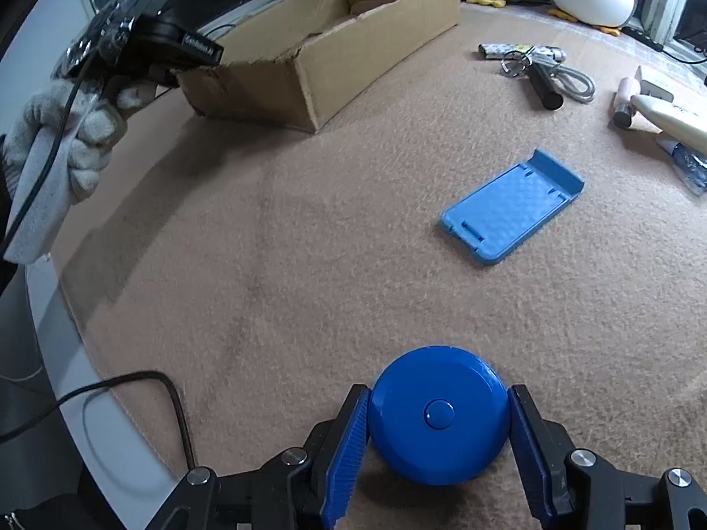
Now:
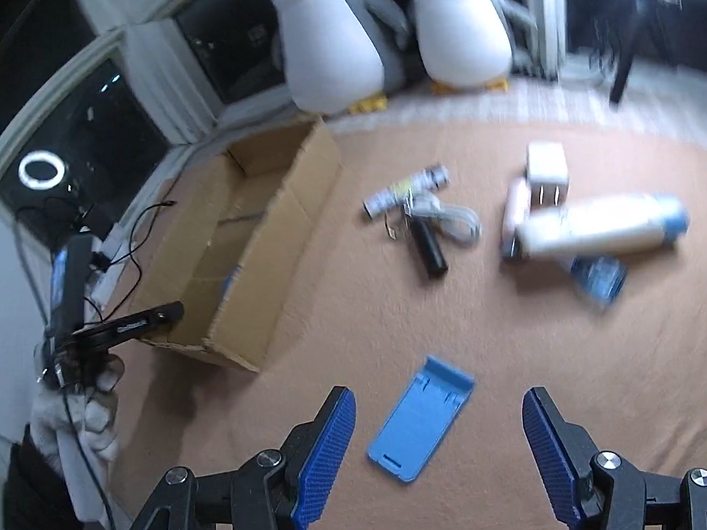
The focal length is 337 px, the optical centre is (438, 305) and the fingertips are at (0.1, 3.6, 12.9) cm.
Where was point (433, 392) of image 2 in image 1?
[535, 181]
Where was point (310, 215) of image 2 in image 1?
[423, 35]
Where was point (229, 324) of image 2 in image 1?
[322, 53]
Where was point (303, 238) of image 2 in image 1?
[411, 48]
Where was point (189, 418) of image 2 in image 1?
[206, 178]
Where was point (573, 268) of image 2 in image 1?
[674, 150]
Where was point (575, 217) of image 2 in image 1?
[683, 112]
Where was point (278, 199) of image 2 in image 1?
out of view
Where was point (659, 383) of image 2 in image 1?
out of view
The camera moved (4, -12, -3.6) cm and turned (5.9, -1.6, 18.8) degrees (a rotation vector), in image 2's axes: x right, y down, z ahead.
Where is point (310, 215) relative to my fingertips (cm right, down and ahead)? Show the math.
Same point in image 1: (423, 35)
Lens distortion: too large to triangulate
Depth ~ 29.7 cm
Right of the camera ~ -12.2 cm
Down from the camera ~ -8.7 cm
Offset = (right, down, depth) - fingertips = (-12.2, -8.7, 29.7) - (0.1, 3.6, 12.9) = (-12.3, -12.3, 16.8) cm
Would closing now pinch that exact spot? no
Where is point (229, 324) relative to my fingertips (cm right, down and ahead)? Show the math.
Same point in image 1: (322, 53)
Lens distortion: too large to triangulate
Depth ~ 20.5 cm
Right of the camera ~ -14.8 cm
Down from the camera ~ 1.3 cm
Offset = (right, down, depth) - fingertips = (-14.8, 1.3, 20.5) - (0.1, 3.6, 12.9) = (-14.9, -2.3, 7.6) cm
Would closing now pinch that exact spot? no
